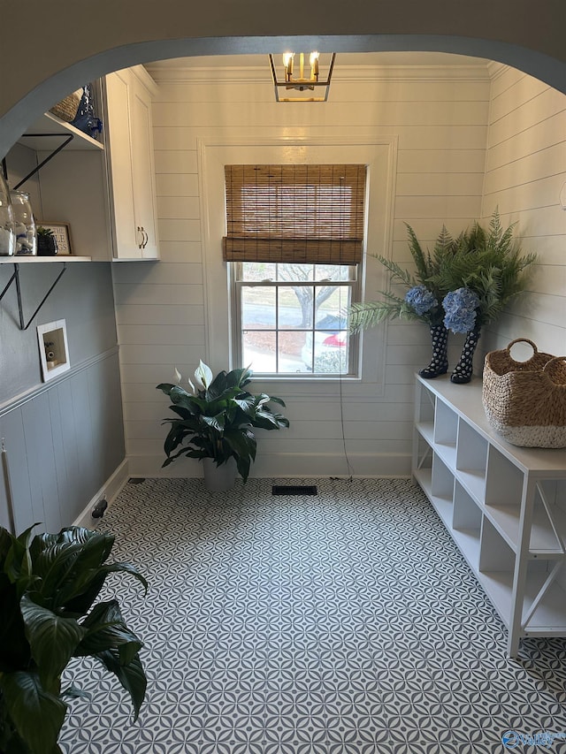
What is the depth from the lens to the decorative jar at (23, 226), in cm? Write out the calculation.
Edge pixels: (21, 191), (26, 255)
Physical size parallel to the image plane ≈ 23.6 cm
Size in the image = √((26 - 21)² + (255 - 191)²) = 64 px
Focal length ≈ 500 px
Depth = focal length × physical size / size in the image = 500 × 23.6 / 64 = 184.4 cm
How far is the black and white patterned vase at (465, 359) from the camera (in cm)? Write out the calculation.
Edge pixels: (475, 328), (460, 384)
Physical size parallel to the image plane ≈ 35.1 cm
Size in the image = √((475 - 460)² + (384 - 328)²) = 58 px
Depth = focal length × physical size / size in the image = 500 × 35.1 / 58 = 302.6 cm
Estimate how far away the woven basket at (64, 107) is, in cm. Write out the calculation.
Edge pixels: (51, 114), (82, 89)
Physical size parallel to the image plane ≈ 15.9 cm
Size in the image = √((82 - 51)² + (114 - 89)²) = 40 px
Depth = focal length × physical size / size in the image = 500 × 15.9 / 40 = 198.8 cm
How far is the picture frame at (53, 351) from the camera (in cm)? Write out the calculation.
Edge pixels: (49, 322), (56, 377)
Physical size parallel to the image plane ≈ 27.7 cm
Size in the image = √((56 - 49)² + (377 - 322)²) = 55 px
Depth = focal length × physical size / size in the image = 500 × 27.7 / 55 = 251.8 cm
